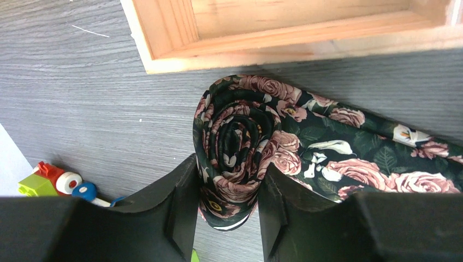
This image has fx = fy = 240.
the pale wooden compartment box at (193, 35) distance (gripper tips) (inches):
3
